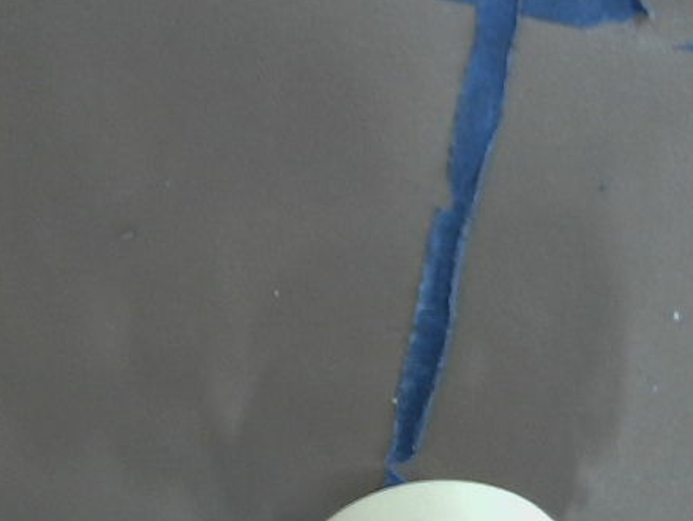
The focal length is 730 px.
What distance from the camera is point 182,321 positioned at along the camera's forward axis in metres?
0.163

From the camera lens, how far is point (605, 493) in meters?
0.166

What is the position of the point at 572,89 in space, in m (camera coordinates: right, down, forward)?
(0.047, -0.036, 0.151)

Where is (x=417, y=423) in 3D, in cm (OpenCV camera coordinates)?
(1.6, 3.6, 16.4)

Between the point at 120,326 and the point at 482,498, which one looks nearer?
the point at 482,498

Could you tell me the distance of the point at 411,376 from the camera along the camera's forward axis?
0.534 feet

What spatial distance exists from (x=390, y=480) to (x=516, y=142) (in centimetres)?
8.0

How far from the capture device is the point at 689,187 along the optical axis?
15.4cm

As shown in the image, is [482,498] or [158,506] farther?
[158,506]

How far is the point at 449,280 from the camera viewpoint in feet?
0.522

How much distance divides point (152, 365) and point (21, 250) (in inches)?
1.47

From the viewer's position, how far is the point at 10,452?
16.9cm

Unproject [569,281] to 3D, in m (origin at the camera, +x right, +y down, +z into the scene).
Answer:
(0.048, 0.005, 0.158)

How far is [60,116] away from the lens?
0.512ft

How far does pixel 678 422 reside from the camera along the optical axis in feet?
0.533

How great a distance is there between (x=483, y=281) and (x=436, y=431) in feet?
0.116

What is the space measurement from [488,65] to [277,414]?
0.291ft

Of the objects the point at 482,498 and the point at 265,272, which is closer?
the point at 482,498

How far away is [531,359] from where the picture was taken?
0.161 metres

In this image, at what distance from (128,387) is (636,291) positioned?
114mm

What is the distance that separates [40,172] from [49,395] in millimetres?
49
